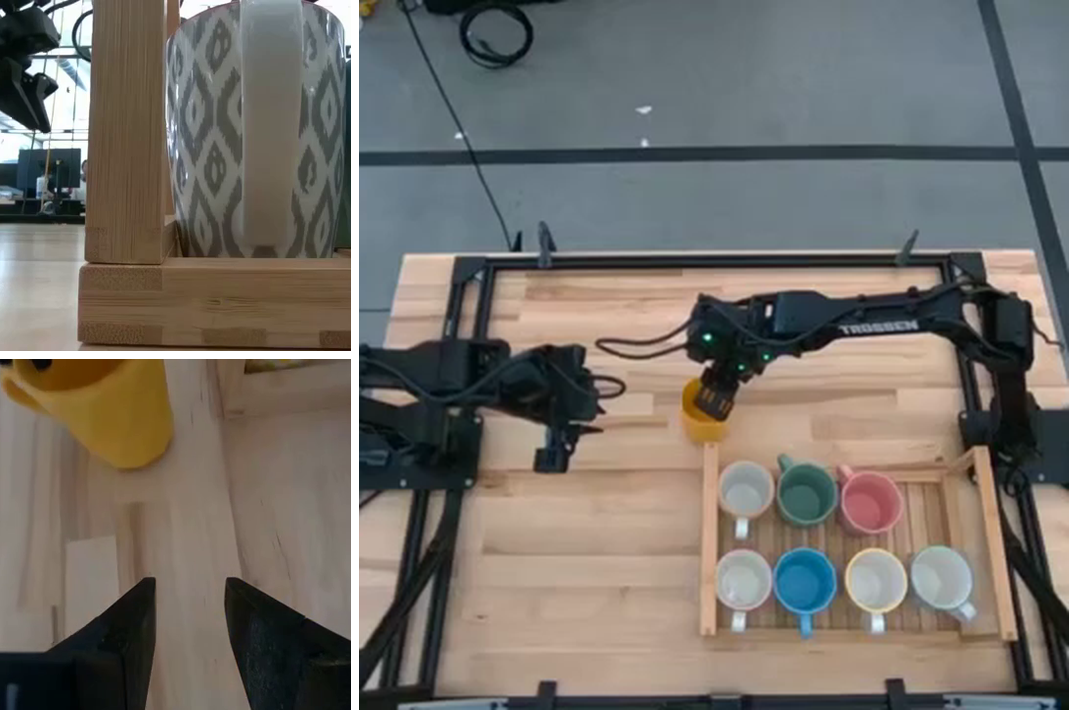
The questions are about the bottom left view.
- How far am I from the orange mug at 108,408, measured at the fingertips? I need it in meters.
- around 0.130 m
